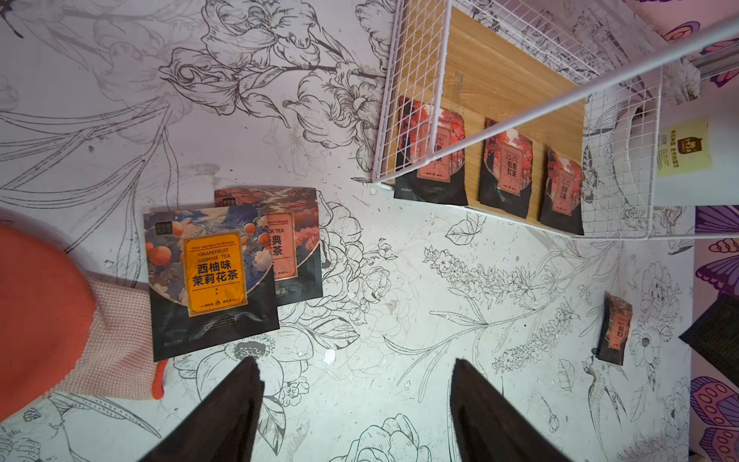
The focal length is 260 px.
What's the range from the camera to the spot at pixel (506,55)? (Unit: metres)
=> Estimated at 0.297 metres.
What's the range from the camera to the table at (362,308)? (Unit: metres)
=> Estimated at 0.238 metres.
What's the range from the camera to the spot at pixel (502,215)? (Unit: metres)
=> Estimated at 0.285 metres.
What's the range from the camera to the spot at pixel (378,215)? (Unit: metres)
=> Estimated at 0.245 metres.
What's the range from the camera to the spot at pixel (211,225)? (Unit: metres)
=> Estimated at 0.187 metres.
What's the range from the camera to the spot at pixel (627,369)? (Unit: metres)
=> Estimated at 0.395 metres.
